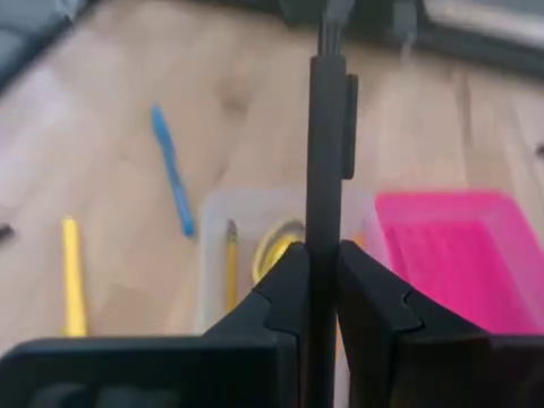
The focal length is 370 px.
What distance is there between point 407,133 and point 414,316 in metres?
0.37

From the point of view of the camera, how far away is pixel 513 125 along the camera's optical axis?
0.43 meters

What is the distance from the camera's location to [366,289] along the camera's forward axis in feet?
0.25

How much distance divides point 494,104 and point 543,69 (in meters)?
0.11

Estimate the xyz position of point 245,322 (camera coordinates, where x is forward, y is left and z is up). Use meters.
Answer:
(0.063, 0.004, -0.020)

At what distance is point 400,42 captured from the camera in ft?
1.61

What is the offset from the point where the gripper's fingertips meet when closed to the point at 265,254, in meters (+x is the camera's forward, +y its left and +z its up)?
(0.178, 0.020, -0.021)

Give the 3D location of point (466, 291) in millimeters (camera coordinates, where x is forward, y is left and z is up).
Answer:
(291, -157, -71)

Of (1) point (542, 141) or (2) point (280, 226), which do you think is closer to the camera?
(2) point (280, 226)

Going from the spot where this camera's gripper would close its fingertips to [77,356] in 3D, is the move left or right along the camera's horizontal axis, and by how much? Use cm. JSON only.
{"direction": "left", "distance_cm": 3.4}

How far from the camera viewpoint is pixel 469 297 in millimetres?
289

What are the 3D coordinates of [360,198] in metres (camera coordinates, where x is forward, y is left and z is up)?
(0.296, -0.072, 0.004)

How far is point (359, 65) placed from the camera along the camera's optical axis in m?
0.47

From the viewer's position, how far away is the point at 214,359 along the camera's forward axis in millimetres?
34

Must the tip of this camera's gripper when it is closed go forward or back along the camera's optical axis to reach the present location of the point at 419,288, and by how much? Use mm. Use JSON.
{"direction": "forward", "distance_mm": 181}

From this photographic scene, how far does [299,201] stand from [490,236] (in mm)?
178

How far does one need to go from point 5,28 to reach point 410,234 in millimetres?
490

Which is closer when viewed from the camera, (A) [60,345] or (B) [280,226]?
(A) [60,345]

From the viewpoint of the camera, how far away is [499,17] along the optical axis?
56.8 cm

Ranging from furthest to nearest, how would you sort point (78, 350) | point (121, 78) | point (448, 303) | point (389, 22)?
1. point (389, 22)
2. point (121, 78)
3. point (448, 303)
4. point (78, 350)

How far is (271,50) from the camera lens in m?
0.47

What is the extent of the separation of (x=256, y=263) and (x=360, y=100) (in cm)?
24.9

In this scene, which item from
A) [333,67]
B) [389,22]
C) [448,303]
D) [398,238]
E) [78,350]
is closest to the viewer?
[78,350]

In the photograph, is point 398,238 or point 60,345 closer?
point 60,345

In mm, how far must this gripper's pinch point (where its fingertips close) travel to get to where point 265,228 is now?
193

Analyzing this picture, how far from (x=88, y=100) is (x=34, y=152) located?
79 millimetres

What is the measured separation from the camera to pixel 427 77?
469 mm
